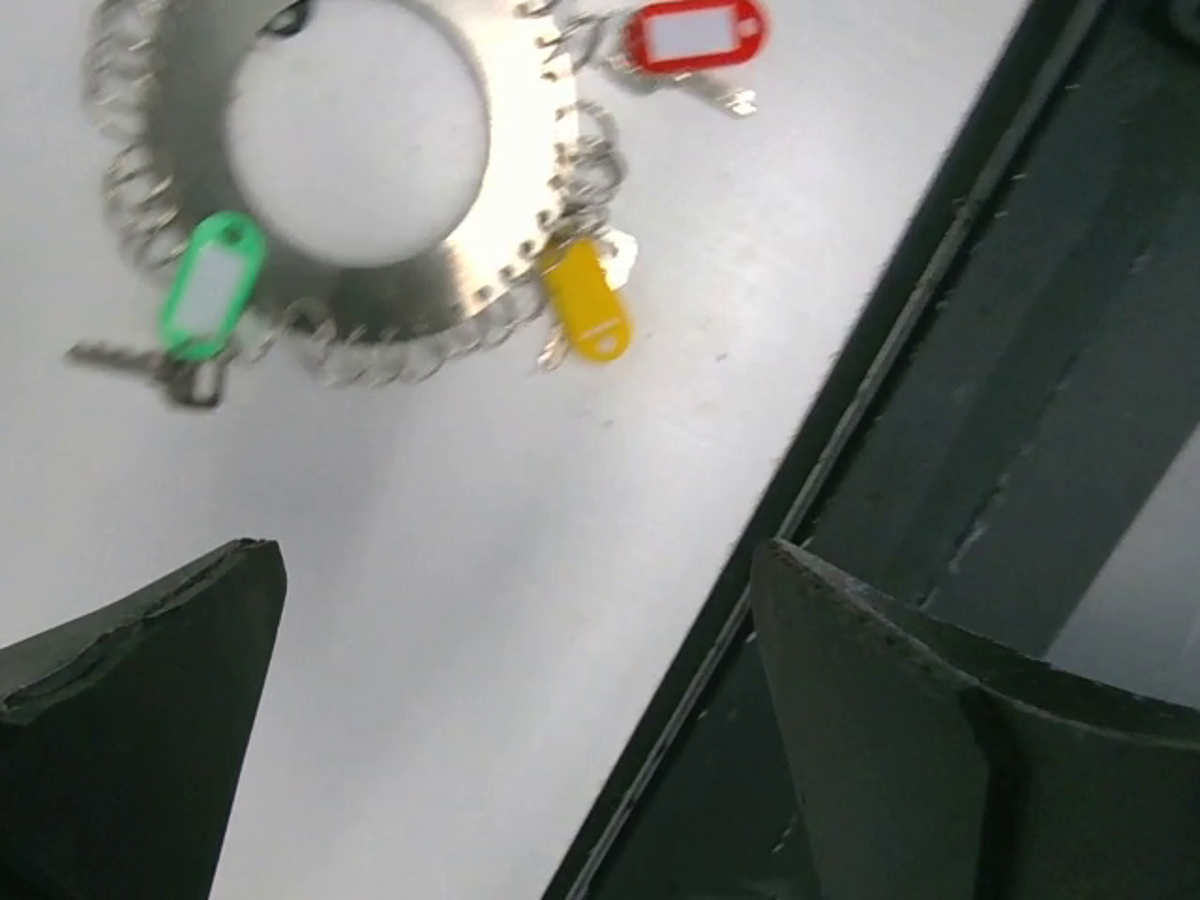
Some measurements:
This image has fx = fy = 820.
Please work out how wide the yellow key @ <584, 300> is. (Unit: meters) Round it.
approximately 0.02 m
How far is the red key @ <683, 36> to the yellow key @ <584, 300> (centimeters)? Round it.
approximately 9 cm
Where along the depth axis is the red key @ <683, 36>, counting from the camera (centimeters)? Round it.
approximately 27 cm
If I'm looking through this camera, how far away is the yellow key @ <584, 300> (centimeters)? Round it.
approximately 29 cm
